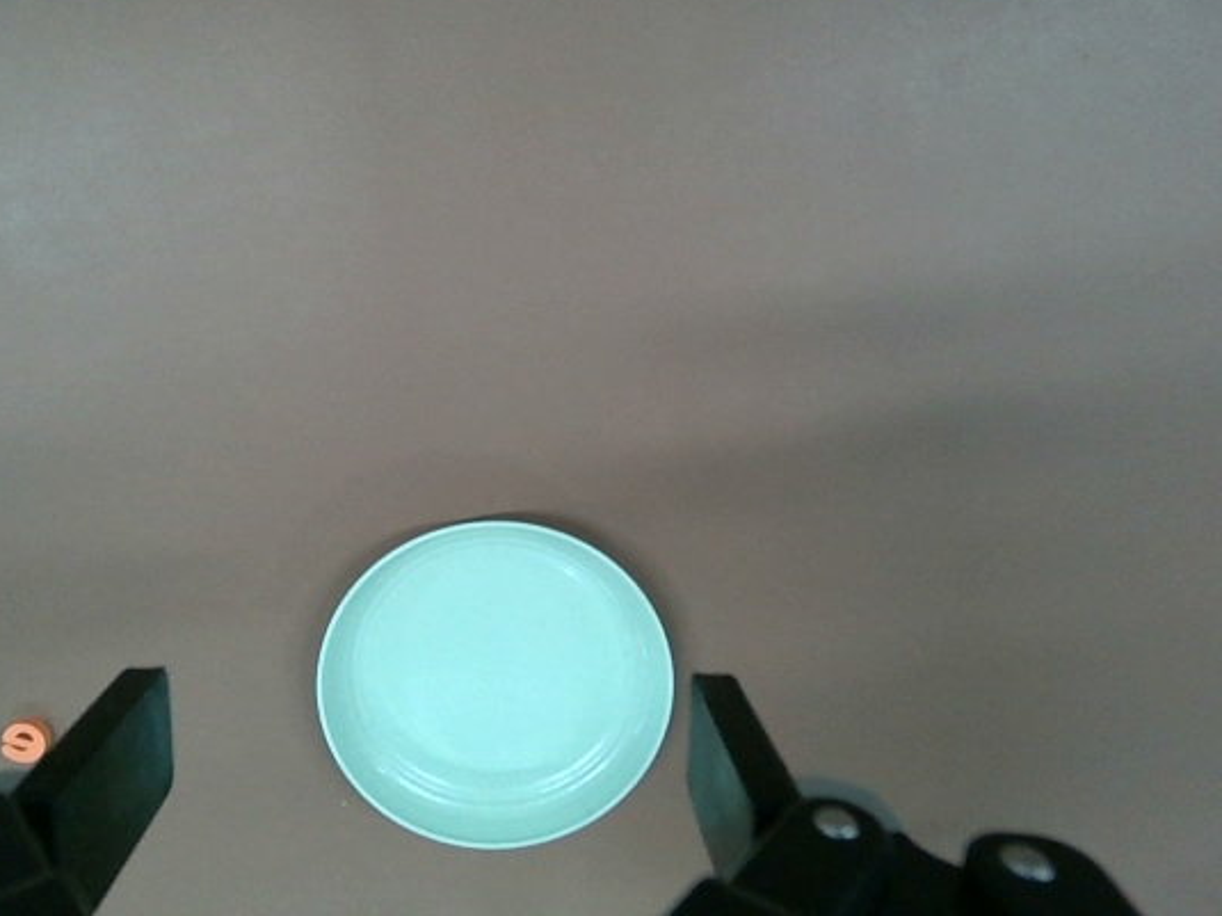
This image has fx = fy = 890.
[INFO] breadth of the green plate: 19.8 centimeters
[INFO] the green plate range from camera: 51.1 centimeters
